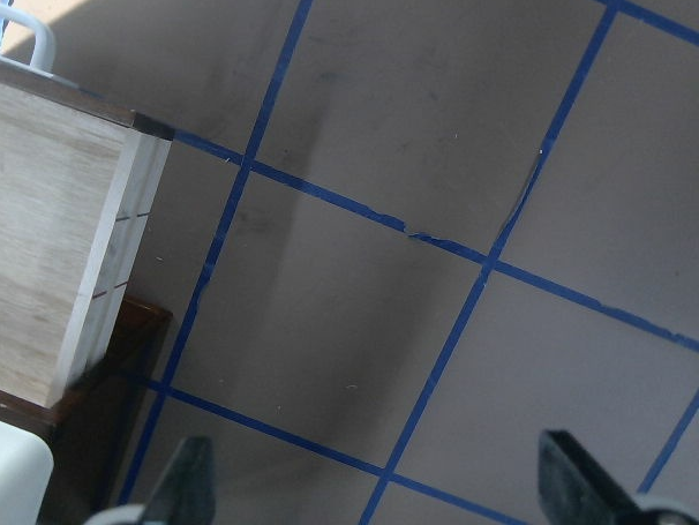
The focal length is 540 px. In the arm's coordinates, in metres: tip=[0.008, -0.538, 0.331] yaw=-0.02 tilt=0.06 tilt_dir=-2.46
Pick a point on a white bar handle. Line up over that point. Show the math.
White bar handle: at (44, 51)
Spot straight below the gripper: (365, 260)
Offset right in the image: about -0.193 m
Offset up in the image: about 0.158 m
Image right, in the arm's axes = (cos(yaw), sin(yaw)) = (cos(-0.02), sin(-0.02)) = (1.000, -0.020)
Image up, in the arm's axes = (-sin(yaw), cos(yaw)) = (0.020, 1.000)
Move = offset right * image right + offset up * image up = -0.193 * (1.000, -0.020) + 0.158 * (0.020, 1.000) = (-0.190, 0.162) m
Target = tip + move = (0.008, -0.538) + (-0.190, 0.162) = (-0.182, -0.376) m
Distance to move = sqrt((-0.190)^2 + 0.162^2) = 0.250 m
Lined up before the move (within 0.02 m)? 0.250 >= 0.02, so no
